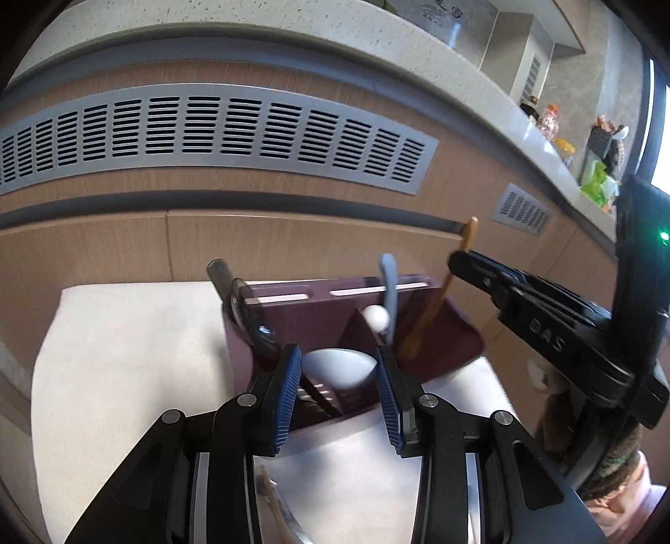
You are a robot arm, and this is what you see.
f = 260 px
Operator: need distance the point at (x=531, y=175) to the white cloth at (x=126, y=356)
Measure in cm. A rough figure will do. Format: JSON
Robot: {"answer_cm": 66}
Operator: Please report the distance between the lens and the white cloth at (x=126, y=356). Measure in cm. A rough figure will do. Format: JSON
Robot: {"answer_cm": 18}
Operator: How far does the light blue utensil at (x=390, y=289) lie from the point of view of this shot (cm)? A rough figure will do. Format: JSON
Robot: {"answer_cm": 19}
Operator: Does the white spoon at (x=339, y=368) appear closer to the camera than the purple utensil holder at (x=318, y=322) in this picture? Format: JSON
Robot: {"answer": true}
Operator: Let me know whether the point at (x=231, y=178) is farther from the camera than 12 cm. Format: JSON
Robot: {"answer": true}
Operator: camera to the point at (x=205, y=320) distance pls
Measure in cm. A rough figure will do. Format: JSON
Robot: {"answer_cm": 24}
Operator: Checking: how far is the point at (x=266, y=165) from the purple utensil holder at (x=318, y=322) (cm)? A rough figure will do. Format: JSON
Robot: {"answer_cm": 16}
